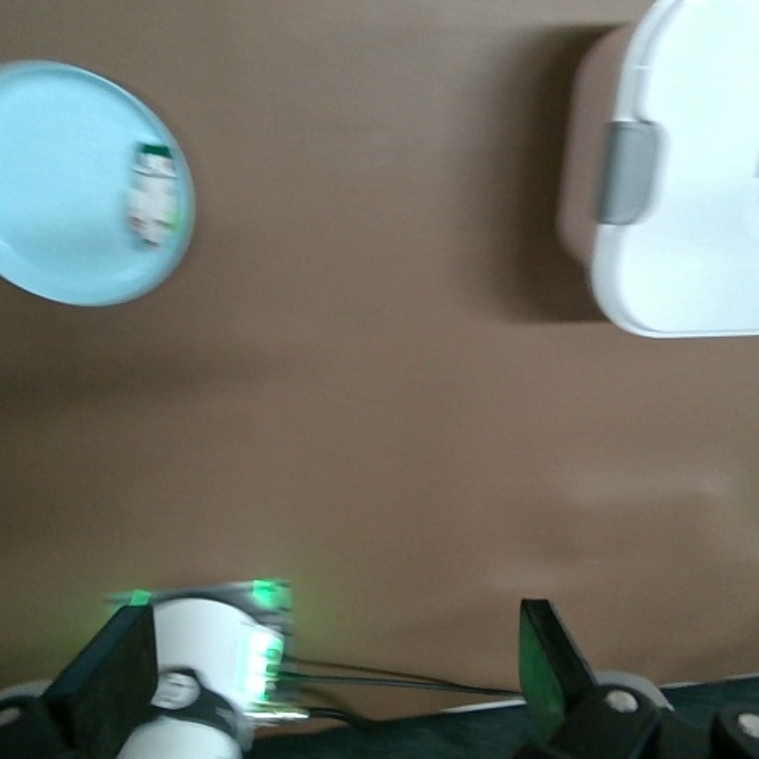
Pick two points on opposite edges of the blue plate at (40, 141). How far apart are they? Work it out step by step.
Physical size ≈ 18.3 cm
Edges: (13, 283), (113, 84)
Size in pixels = sqrt((113 - 13)^2 + (283 - 84)^2) = 223 px
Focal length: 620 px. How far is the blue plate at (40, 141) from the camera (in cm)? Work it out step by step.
Distance from the camera = focal length * physical size / size in pixels = 620 * 18.3 / 223 = 50.9 cm
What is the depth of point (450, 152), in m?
0.53
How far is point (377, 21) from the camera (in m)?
0.48
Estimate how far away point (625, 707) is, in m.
0.10
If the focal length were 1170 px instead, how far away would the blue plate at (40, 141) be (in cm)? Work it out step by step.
Distance from the camera = focal length * physical size / size in pixels = 1170 * 18.3 / 223 = 96.0 cm
